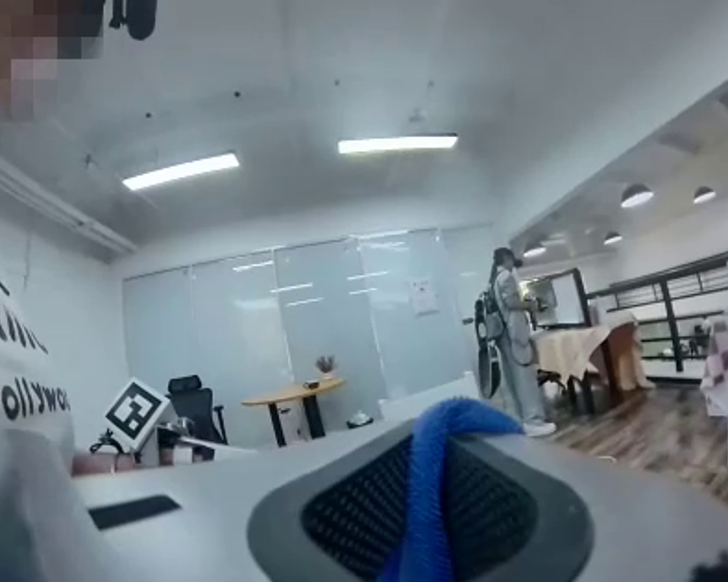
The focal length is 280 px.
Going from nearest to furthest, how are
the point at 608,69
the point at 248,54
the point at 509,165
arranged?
the point at 608,69, the point at 248,54, the point at 509,165

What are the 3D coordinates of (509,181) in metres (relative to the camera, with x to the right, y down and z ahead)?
(2.012, -1.584, 3.427)

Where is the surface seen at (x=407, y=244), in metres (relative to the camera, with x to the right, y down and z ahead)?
(0.565, -0.617, 3.643)

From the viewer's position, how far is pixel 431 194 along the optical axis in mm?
3795

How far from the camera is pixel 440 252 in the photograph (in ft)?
11.960

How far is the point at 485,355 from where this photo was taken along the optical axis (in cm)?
210.0

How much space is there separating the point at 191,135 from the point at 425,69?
2.817 metres

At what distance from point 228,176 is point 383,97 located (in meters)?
2.345

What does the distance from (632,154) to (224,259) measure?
15.201 feet

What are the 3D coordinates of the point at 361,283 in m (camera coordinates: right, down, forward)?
(-0.038, -0.091, 3.524)

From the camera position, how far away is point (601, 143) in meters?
1.804

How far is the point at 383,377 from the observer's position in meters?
3.319

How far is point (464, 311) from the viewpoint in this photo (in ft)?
11.470

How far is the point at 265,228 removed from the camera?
3.623 m

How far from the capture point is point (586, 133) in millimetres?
1944

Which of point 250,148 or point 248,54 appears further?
point 250,148

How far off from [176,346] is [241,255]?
1393 mm

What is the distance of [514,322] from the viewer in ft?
6.305

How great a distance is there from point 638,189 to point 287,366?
5.175m

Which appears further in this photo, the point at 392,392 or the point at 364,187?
the point at 364,187

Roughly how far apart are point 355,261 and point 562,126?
2937 mm

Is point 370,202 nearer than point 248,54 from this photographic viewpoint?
No

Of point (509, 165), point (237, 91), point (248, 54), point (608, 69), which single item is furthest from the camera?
point (509, 165)
